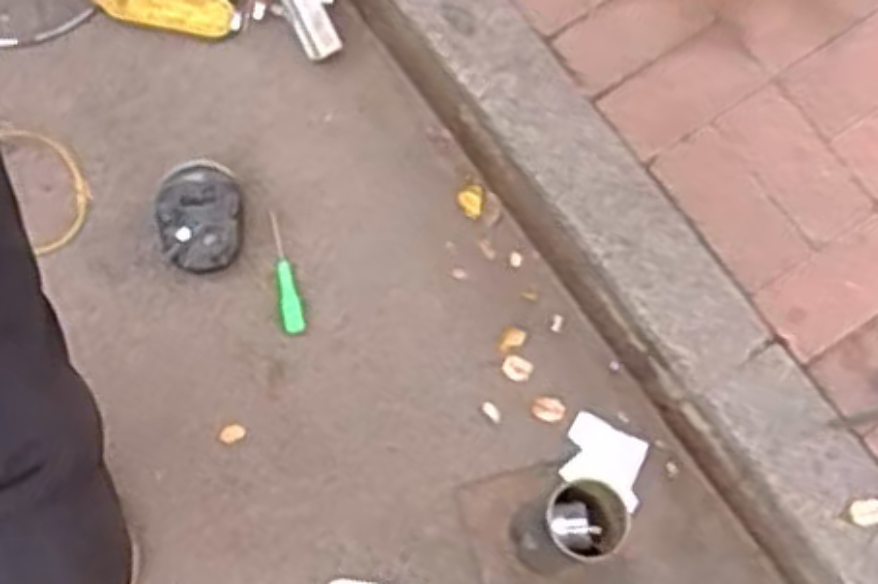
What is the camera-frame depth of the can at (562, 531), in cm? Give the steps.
Opposite edges: (511, 527), (629, 526)
True size across the view ≈ 13.5 cm
Size in the image = √((629 - 511)² + (527 - 526)²) = 118 px
Focal length ≈ 1160 px
Depth = focal length × true size / size in the image = 1160 × 13.5 / 118 = 132.7 cm
